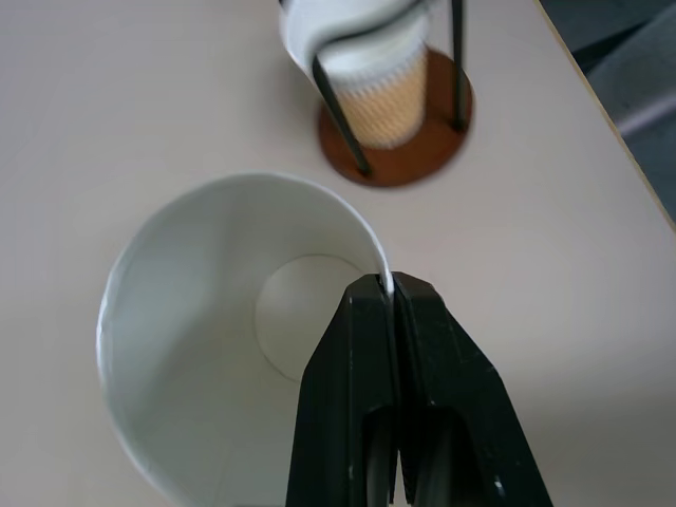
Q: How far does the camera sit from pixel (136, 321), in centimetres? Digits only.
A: 10.9
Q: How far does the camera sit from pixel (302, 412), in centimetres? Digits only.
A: 6.0
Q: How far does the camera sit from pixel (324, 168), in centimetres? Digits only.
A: 28.5
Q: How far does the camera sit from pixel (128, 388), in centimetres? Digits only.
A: 10.0
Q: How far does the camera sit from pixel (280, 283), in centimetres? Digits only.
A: 16.2
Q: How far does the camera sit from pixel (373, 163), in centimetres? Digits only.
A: 26.7
